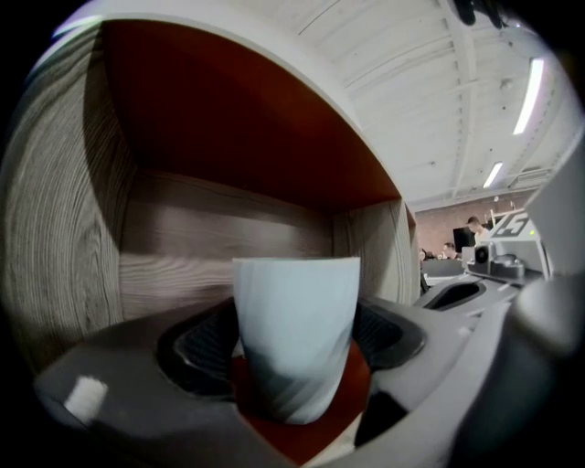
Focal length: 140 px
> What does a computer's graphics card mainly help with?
Rendering images and video
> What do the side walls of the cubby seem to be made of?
They look like wood or a wood-grain laminate.
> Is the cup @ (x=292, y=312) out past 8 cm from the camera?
No.
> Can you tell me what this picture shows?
A wide-angle view shows a pale cup at a gripper's black fingers in front of an open wood-grain cubby with a reddish top, with a bright workspace in the background.
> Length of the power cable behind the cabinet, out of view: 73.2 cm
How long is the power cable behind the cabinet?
73.2 cm
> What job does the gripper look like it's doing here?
Handling a cup at a shelf
